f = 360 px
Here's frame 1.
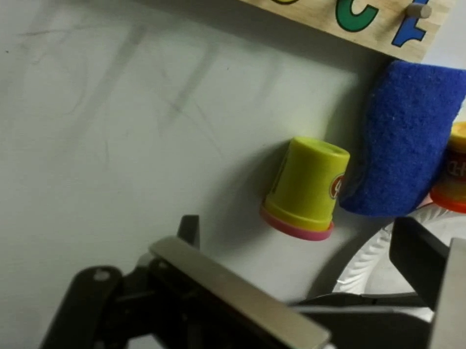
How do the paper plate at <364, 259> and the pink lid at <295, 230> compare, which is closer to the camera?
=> The pink lid
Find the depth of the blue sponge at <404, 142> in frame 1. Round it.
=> 24 centimeters
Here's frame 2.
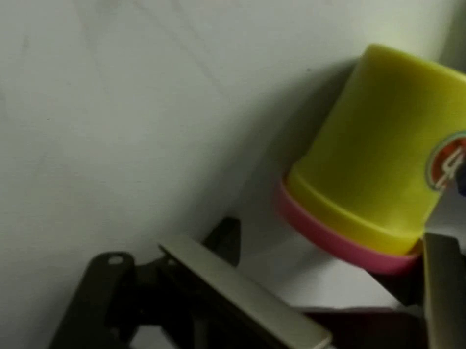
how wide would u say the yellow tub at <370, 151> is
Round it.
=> 4 centimeters
